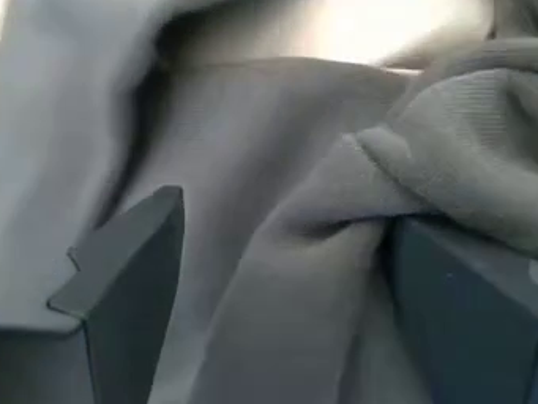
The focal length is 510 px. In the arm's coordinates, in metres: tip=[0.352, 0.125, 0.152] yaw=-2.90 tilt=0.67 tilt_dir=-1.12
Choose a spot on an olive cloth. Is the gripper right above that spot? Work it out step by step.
Olive cloth: at (276, 297)
Spot straight below the gripper: (277, 225)
Gap right in the picture ≈ 0.001 m
Gap up in the picture ≈ -0.015 m
Picture right, in the arm's axes = (cos(yaw), sin(yaw)) = (cos(-2.90), sin(-2.90)) = (-0.971, -0.239)
Picture up, in the arm's axes = (-sin(yaw), cos(yaw)) = (0.239, -0.971)
Move = gap right × picture right + gap up × picture up = 0.001 × (-0.971, -0.239) + (-0.015) × (0.239, -0.971) = (-0.005, 0.014) m
Target = tip + move = (0.352, 0.125) + (-0.005, 0.014) = (0.347, 0.139) m
Distance to move = √((-0.005)² + 0.014²) = 0.015 m
Lined up (within 0.02 m)? 0.015 < 0.02, so yes
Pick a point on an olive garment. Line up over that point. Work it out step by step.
Olive garment: at (355, 194)
Spot straight below the gripper: (277, 225)
Gap right in the picture ≈ 0.015 m
Gap up in the picture ≈ 0.002 m
Picture right, in the arm's axes = (cos(yaw), sin(yaw)) = (cos(-2.90), sin(-2.90)) = (-0.971, -0.239)
Picture up, in the arm's axes = (-sin(yaw), cos(yaw)) = (0.239, -0.971)
Move = gap right × picture right + gap up × picture up = 0.015 × (-0.971, -0.239) + 0.002 × (0.239, -0.971) = (-0.014, -0.006) m
Target = tip + move = (0.352, 0.125) + (-0.014, -0.006) = (0.338, 0.119) m
Distance to move = √((-0.014)² + (-0.006)²) = 0.015 m
Lined up to begin with (within 0.02 m)? 0.015 < 0.02, so yes
